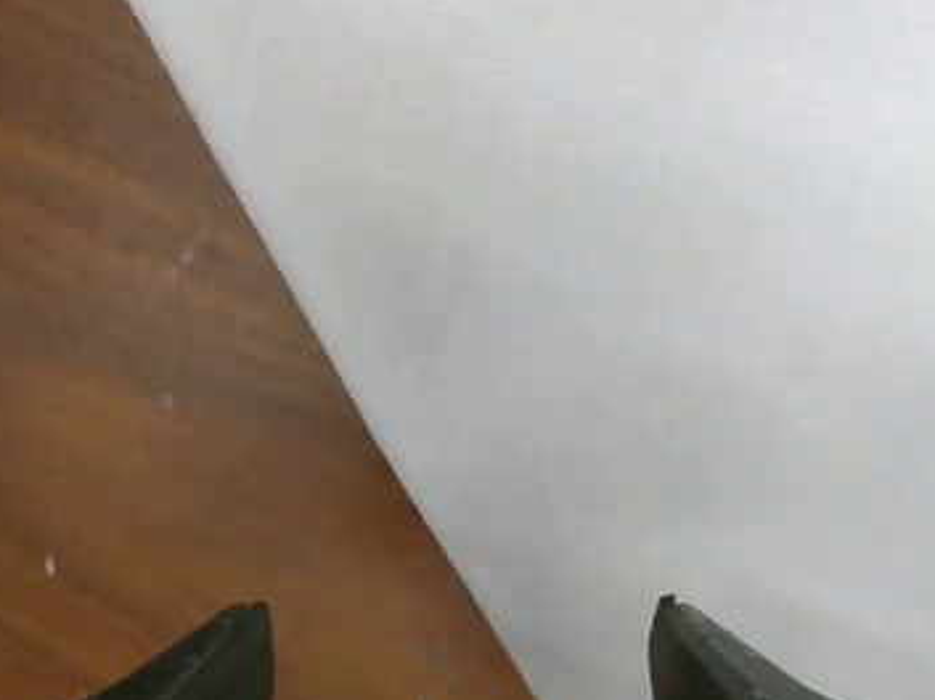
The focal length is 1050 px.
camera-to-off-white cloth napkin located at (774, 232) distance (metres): 0.181
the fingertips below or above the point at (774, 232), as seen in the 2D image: below
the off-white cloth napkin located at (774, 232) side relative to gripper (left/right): right
